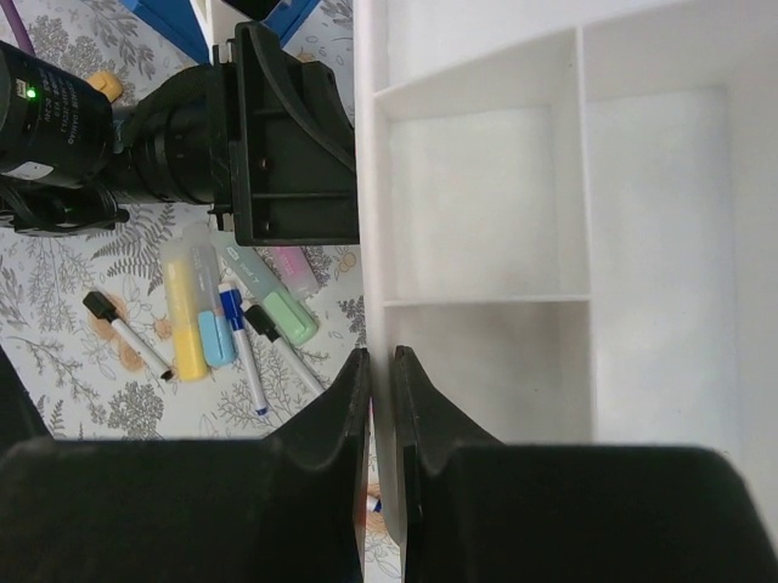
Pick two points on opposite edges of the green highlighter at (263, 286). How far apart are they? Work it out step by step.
True size ≈ 12.0 cm
Endpoints: (217, 230), (308, 339)
Size in the image = √((308 - 217)² + (339 - 230)²) = 142 px
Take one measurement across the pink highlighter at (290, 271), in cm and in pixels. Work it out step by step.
True size ≈ 2.4 cm
Endpoints: (281, 276), (308, 263)
Size in the image = √((308 - 281)² + (276 - 263)²) = 30 px
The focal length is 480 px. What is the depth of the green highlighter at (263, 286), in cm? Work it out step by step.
Distance from the camera = focal length × true size / size in the image = 480 × 12.0 / 142 = 40.6 cm
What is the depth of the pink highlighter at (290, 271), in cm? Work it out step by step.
Distance from the camera = focal length × true size / size in the image = 480 × 2.4 / 30 = 38.4 cm
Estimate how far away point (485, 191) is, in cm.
16.2
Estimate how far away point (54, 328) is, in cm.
43.5
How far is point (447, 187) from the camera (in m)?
0.163
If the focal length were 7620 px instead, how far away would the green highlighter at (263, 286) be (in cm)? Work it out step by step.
Distance from the camera = focal length × true size / size in the image = 7620 × 12.0 / 142 = 643.9 cm
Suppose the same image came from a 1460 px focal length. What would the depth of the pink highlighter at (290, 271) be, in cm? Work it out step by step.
Distance from the camera = focal length × true size / size in the image = 1460 × 2.4 / 30 = 116.8 cm
